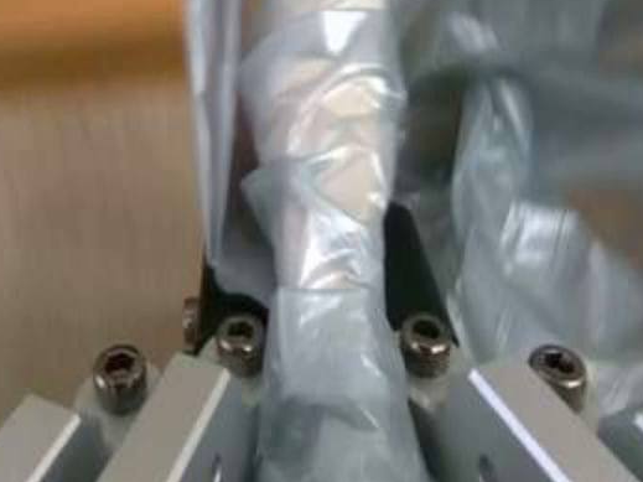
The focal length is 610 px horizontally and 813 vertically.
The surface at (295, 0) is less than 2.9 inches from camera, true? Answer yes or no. No
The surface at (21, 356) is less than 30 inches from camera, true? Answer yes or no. Yes
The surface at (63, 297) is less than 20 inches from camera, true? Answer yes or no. Yes
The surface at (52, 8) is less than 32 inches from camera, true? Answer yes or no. Yes
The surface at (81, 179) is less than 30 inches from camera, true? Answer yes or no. Yes
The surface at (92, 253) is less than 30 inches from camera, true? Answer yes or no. Yes
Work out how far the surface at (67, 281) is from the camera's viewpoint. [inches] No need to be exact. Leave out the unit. 14
